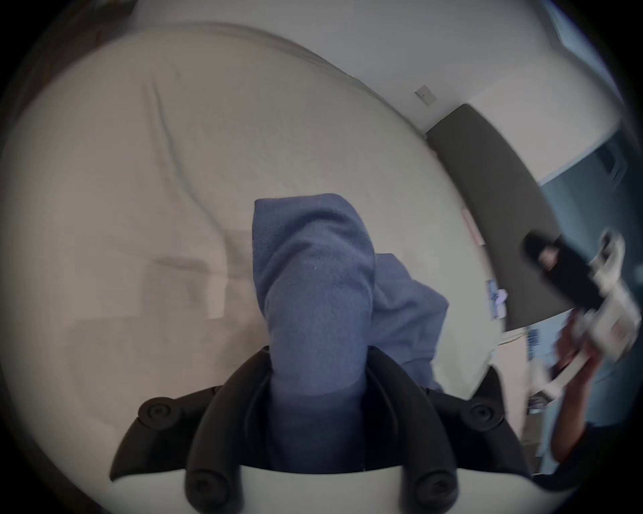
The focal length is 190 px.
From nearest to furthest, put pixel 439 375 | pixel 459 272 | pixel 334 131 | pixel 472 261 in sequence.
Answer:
pixel 439 375 → pixel 334 131 → pixel 459 272 → pixel 472 261

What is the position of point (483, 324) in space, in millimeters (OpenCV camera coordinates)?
(508, 211, 432)

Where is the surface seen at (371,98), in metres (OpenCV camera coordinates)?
(0.244, -0.780, 0.695)

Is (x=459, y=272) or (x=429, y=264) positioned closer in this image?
(x=429, y=264)

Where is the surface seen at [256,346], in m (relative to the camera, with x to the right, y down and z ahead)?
(-0.047, 0.064, 0.121)

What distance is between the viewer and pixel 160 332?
0.089 meters

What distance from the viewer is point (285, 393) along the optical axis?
0.063 meters

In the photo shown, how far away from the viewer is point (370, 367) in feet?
0.242

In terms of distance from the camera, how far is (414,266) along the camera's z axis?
10.70 inches

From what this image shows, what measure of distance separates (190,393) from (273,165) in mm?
220

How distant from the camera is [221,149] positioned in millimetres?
159

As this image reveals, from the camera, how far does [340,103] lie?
0.404 metres

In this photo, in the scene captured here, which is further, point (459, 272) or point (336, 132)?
point (459, 272)

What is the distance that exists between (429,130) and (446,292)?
146.7cm

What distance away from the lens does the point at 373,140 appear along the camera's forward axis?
397 millimetres

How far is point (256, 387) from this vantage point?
61mm

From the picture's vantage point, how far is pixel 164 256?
0.346ft

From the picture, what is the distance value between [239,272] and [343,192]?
0.554 ft

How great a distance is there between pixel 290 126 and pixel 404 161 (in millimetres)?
378

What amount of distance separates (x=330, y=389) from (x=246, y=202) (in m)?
0.154

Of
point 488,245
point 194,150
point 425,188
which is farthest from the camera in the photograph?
point 488,245

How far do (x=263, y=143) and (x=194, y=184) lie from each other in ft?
0.341
